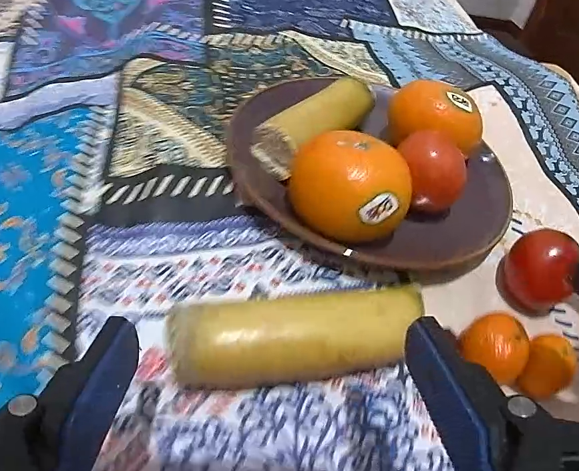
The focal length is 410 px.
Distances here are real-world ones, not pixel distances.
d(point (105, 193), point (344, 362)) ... 6.4 inches.
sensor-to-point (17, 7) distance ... 13.7 inches.
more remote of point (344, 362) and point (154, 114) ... Point (154, 114).
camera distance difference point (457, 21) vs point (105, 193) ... 9.0 inches.
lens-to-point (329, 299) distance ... 6.7 inches.
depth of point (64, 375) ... 3.2 inches.
